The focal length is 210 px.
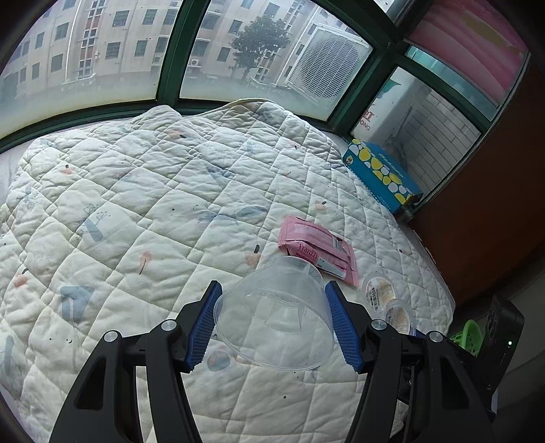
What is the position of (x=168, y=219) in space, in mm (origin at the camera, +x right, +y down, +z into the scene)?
(-127, -15, 235)

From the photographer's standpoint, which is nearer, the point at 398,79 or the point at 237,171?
the point at 237,171

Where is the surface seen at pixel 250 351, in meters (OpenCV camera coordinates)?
(-0.012, 0.070, 0.108)

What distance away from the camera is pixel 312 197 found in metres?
0.38

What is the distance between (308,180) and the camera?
41.2cm

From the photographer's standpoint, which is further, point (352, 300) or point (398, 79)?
point (398, 79)

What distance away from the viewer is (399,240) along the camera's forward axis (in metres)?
0.42

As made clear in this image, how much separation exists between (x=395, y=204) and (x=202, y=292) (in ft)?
1.55

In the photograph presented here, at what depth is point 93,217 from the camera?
0.19m

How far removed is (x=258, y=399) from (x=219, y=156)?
1.175ft

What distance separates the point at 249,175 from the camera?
1.133 feet

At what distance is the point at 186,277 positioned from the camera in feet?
0.67

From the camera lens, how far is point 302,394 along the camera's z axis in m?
0.17

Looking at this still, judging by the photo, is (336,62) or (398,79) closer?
(336,62)

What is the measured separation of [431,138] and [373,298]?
3.809 feet

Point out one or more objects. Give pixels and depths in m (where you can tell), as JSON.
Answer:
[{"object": "pink wrapper", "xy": [317, 249], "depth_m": 0.270}, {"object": "quilt", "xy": [153, 204], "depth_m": 0.237}, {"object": "clear plastic cup", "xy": [276, 324]}]

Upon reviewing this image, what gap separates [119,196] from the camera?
220 millimetres

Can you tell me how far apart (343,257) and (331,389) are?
18.0 centimetres
